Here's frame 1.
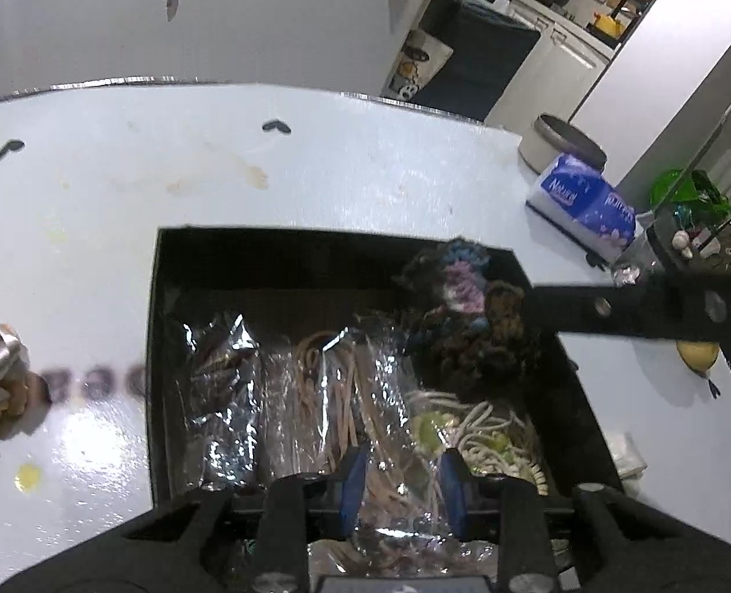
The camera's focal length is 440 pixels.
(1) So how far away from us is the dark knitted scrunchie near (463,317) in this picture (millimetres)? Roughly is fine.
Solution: 215 mm.
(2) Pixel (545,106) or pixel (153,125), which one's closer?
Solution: Pixel (153,125).
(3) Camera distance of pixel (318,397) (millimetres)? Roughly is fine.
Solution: 209 mm.
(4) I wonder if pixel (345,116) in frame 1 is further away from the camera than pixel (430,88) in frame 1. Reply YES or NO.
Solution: NO.
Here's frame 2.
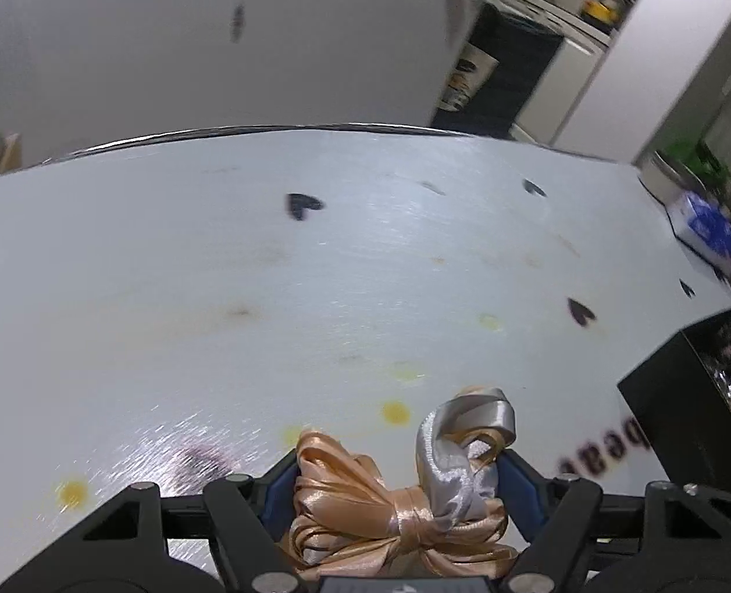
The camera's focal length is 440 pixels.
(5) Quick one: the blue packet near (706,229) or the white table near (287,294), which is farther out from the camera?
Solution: The blue packet.
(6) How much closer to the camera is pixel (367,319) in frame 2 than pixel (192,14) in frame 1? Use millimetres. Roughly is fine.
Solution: 532 mm.
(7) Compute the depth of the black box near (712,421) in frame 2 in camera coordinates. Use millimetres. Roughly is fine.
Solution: 199 mm.
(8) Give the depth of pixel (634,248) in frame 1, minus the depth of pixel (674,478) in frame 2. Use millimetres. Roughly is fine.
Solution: 170 mm.
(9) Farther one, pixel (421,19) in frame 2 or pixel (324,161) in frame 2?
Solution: Pixel (421,19) in frame 2.
